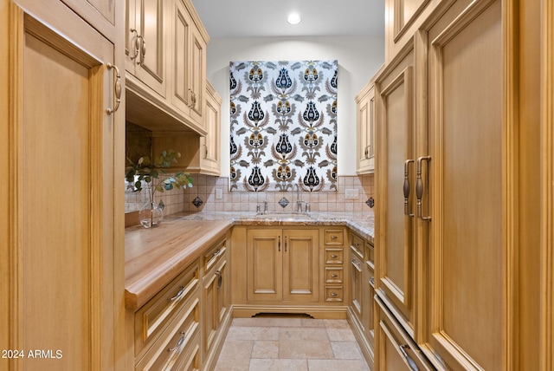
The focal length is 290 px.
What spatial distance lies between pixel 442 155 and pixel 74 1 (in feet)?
3.03

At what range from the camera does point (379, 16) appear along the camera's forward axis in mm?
3035

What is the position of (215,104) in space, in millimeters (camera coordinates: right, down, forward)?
(-637, -845, 3076)

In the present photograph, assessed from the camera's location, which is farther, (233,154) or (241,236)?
(233,154)

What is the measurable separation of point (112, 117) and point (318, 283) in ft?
7.97

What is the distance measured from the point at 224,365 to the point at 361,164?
2201mm

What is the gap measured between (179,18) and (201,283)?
155 cm

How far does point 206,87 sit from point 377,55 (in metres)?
2.06

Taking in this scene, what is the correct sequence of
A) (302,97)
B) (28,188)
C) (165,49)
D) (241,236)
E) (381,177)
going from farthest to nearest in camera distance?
(302,97) > (241,236) > (165,49) > (381,177) > (28,188)

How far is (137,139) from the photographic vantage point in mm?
2205

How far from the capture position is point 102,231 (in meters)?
0.66

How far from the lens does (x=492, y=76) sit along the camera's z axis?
0.61 meters

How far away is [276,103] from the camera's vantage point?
3344 mm

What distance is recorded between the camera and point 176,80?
1711 millimetres

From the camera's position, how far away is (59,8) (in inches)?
20.8

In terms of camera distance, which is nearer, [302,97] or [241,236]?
[241,236]

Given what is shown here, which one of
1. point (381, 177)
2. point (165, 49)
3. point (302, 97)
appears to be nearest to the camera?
point (381, 177)

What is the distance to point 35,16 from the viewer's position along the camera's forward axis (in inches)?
18.6

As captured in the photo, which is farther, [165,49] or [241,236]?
[241,236]

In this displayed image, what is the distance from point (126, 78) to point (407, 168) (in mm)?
1089

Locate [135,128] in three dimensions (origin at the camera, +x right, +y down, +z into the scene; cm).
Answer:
(-105, -42, 218)

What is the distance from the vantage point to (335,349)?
2.20 m

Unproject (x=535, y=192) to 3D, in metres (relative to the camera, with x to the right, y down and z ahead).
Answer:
(0.43, 0.01, 0.49)
